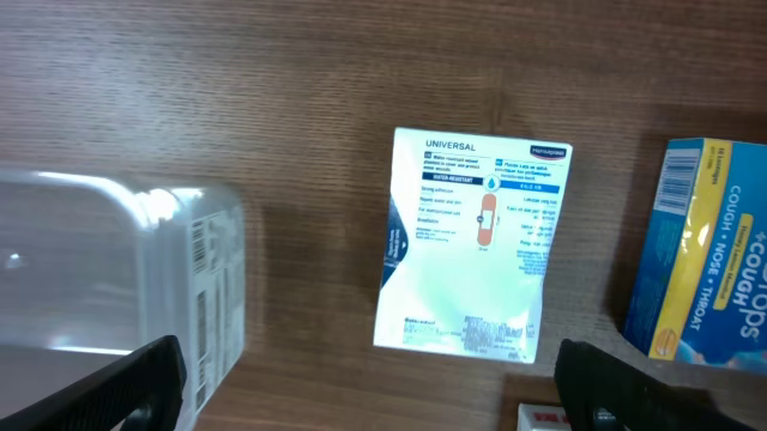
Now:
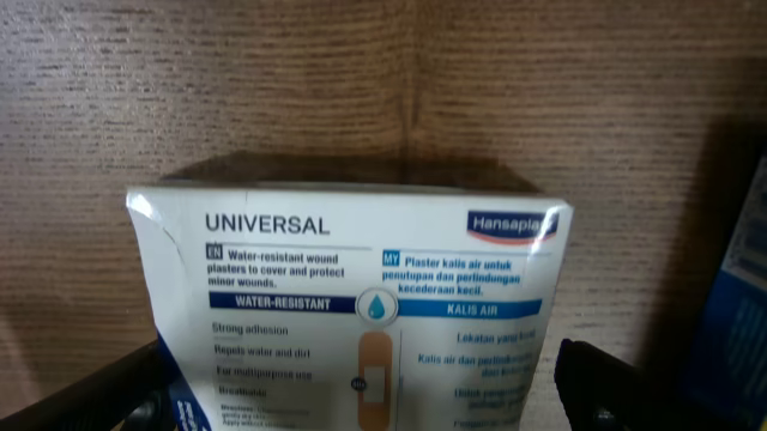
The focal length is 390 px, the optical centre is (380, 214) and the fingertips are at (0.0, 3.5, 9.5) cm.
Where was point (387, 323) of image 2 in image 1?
[495, 190]
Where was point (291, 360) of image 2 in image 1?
[452, 206]
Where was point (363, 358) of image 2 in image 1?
[483, 206]
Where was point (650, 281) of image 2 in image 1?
[616, 216]
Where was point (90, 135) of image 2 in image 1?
[337, 119]
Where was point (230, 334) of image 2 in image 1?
[428, 191]
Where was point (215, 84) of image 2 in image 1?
[403, 99]
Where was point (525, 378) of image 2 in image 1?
[552, 224]
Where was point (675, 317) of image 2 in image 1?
[631, 239]
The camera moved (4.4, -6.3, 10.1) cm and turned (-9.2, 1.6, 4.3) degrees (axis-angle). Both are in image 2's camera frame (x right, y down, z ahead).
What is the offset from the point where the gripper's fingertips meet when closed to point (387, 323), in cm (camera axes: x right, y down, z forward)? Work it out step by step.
Same point in image 1: (495, 190)
Lens distortion: small
Corrected for the turn = (495, 190) rotated by (9.2, -1.6, -4.3) degrees = (481, 118)
Shift in y = 118 - 323 = -205 px
Pixels from centre = 118 - 214 = -96 px
Depth = (focal length × move down - pixels from centre × move ahead) / shift = (390 × (-6.3) - (-96) × 10.1) / (-205) = (-2457 - (-969.6)) / (-205) = -1487.4 / (-205) = 7.3 cm
Right of the camera = (x - centre x) × depth / focal length = (387 - 380) × 7.3 / 390 = 0.1 cm
Down from the camera = (y - centre y) × depth / focal length = (323 - 214) × 7.3 / 390 = 2.0 cm
Offset = (right, down, depth) - fingertips = (0.1, 2.0, 7.3) - (0.0, 3.5, 9.5) = (0.1, -1.5, -2.2) cm
Between the fingers? no
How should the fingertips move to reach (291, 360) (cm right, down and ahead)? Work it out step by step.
Same point in image 1: (452, 206)
Lens distortion: small
Corrected for the turn = (452, 206) rotated by (9.2, -1.6, -4.3) degrees = (439, 138)
Shift in y = 138 - 360 = -222 px
Pixels from centre = 138 - 214 = -76 px
Depth = (focal length × move down - pixels from centre × move ahead) / shift = (390 × (-6.3) - (-76) × 10.1) / (-222) = (-2457 - (-767.6)) / (-222) = -1689.4 / (-222) = 7.6 cm
Right of the camera = (x - centre x) × depth / focal length = (291 - 380) × 7.6 / 390 = -1.7 cm
Down from the camera = (y - centre y) × depth / focal length = (360 - 214) × 7.6 / 390 = 2.8 cm
Offset = (right, down, depth) - fingertips = (-1.7, 2.8, 7.6) - (0.0, 3.5, 9.5) = (-1.7, -0.7, -1.9) cm
Between the fingers? maybe
